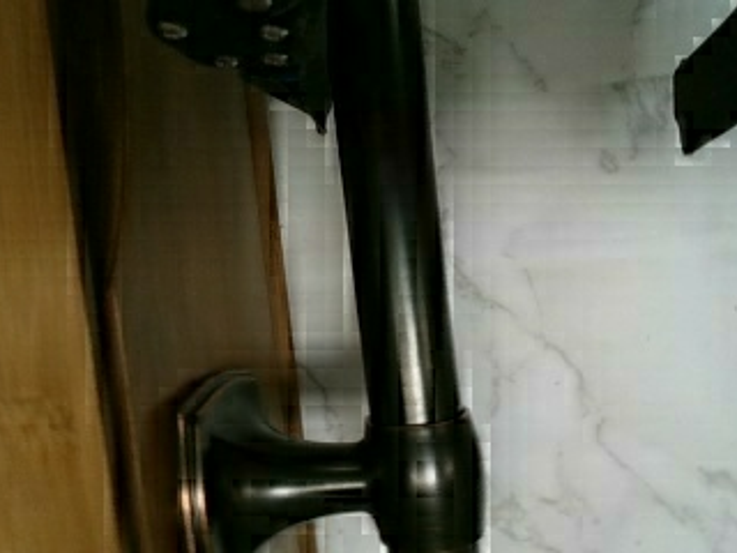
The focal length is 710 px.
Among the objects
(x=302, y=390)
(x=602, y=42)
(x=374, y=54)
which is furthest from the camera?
(x=302, y=390)

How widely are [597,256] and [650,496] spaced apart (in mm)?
80

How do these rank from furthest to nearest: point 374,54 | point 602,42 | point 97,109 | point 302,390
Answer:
point 302,390
point 602,42
point 374,54
point 97,109

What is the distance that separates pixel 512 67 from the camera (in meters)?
0.23

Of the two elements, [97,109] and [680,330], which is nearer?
[97,109]

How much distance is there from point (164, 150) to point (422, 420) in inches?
3.24

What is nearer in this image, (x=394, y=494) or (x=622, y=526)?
(x=394, y=494)

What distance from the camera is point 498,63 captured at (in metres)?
0.23

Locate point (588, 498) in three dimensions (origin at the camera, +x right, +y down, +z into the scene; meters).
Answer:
(0.073, 0.073, 0.237)

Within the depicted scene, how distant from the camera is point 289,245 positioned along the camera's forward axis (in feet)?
0.81

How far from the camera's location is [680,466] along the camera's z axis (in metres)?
0.23

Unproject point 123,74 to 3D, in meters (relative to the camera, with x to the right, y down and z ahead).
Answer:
(-0.048, -0.040, 0.139)

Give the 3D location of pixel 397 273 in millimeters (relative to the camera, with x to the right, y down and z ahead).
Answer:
(6, -1, 154)

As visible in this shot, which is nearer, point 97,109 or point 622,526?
point 97,109

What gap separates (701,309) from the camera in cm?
22.6

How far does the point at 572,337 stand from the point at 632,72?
8.6 cm

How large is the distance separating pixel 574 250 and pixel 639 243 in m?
0.02

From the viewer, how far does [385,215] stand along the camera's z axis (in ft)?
0.50

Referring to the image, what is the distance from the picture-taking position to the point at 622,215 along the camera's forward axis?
0.23 meters

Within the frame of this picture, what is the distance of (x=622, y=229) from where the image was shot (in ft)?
0.75

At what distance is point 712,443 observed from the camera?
0.749ft

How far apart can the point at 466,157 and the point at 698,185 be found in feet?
0.24
